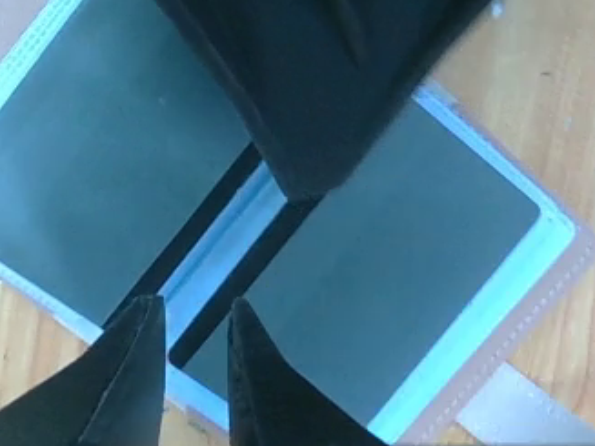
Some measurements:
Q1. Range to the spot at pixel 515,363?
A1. 22.2 centimetres.

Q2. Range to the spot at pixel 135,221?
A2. 17.7 centimetres.

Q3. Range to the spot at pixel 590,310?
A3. 22.3 centimetres.

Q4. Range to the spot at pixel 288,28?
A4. 12.6 centimetres.

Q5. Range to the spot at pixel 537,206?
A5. 20.0 centimetres.

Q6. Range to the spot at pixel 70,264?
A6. 17.6 centimetres.

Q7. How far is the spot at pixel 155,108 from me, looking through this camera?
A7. 17.2 centimetres.

